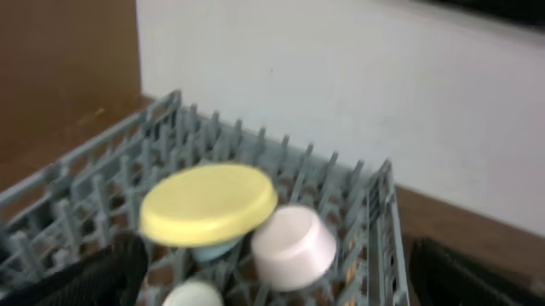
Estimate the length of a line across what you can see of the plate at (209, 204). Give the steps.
Physical size ≈ 16.9 cm
Edge pixels: (140, 205), (276, 205)
Apparent size = 276 − 140 = 136 px
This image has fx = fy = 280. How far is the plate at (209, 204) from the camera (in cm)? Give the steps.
Depth = focal length × physical size ÷ apparent size = 280 × 16.9 ÷ 136 = 34.8 cm
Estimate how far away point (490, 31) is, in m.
0.486
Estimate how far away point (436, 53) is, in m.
0.523
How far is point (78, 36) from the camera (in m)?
0.546
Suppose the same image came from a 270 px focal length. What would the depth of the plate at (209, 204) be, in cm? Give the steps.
Depth = focal length × physical size ÷ apparent size = 270 × 16.9 ÷ 136 = 33.6 cm
